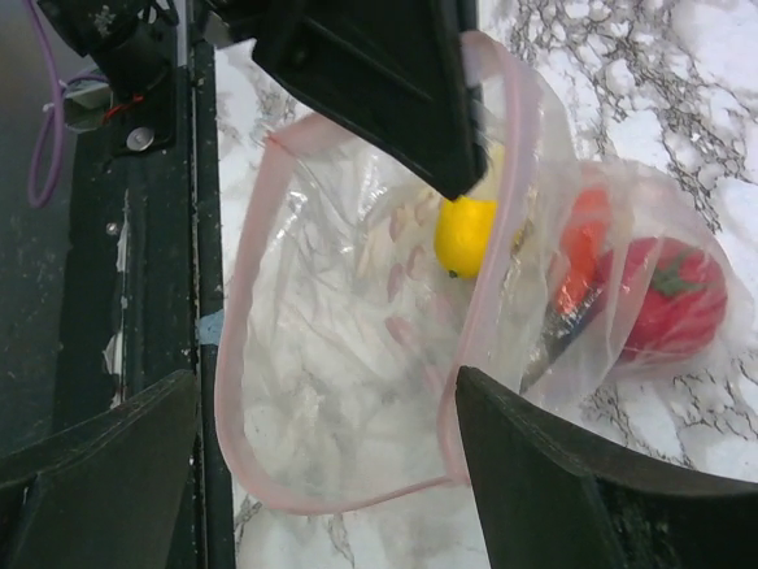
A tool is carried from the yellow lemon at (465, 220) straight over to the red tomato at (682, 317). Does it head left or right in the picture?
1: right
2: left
1: right
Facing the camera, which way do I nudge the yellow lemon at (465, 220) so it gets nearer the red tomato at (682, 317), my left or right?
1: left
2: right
1: left
